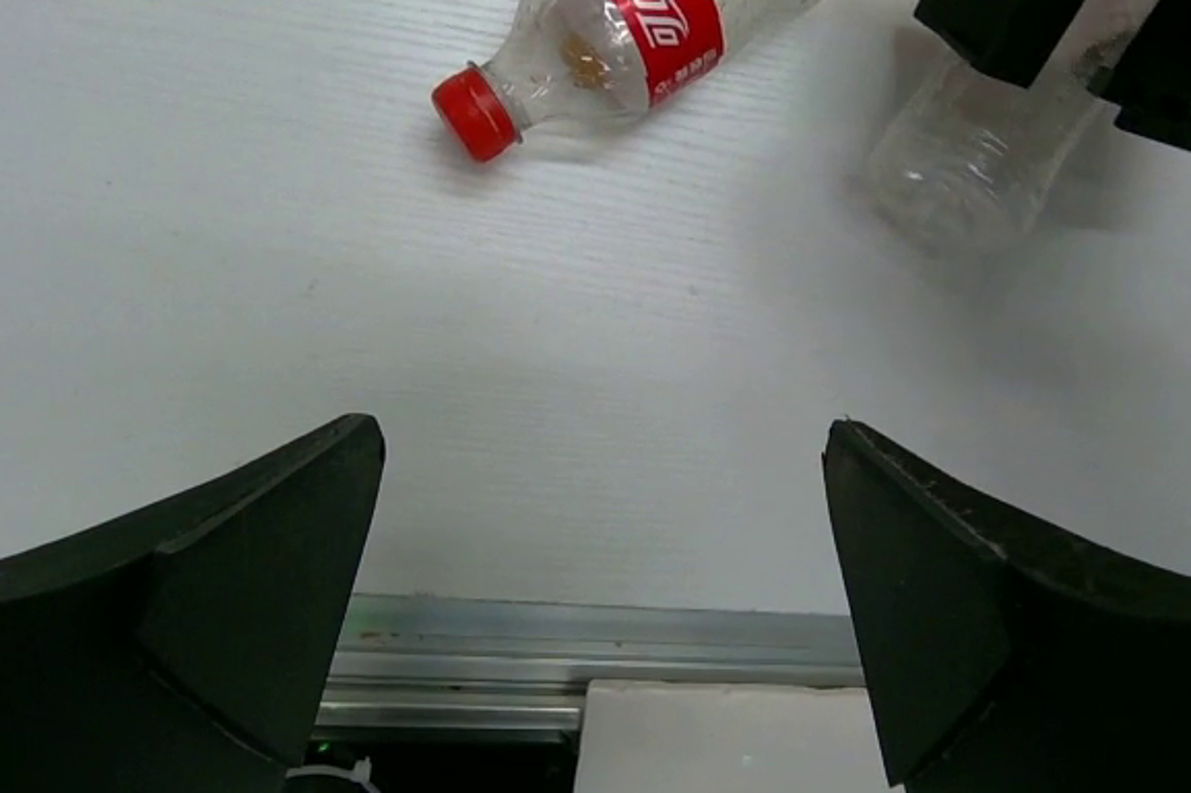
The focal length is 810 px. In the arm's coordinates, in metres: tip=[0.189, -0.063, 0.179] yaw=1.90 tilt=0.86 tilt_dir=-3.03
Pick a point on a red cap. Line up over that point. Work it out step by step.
Red cap: at (467, 100)
Going straight down, the gripper lands at: (514, 366)
Offset right in the image: about -0.019 m
Offset up in the image: about 0.091 m
Image right, in the arm's axes = (cos(yaw), sin(yaw)) = (cos(1.90), sin(1.90)) = (-0.323, 0.946)
Image up, in the arm's axes = (-sin(yaw), cos(yaw)) = (-0.946, -0.323)
Move = offset right * image right + offset up * image up = -0.019 * (-0.323, 0.946) + 0.091 * (-0.946, -0.323) = (-0.080, -0.047) m
New position = tip + move = (0.189, -0.063) + (-0.080, -0.047) = (0.109, -0.110) m
Distance to move = sqrt((-0.080)^2 + (-0.047)^2) = 0.093 m
Lined up already (within 0.02 m)? 0.093 >= 0.02, so no
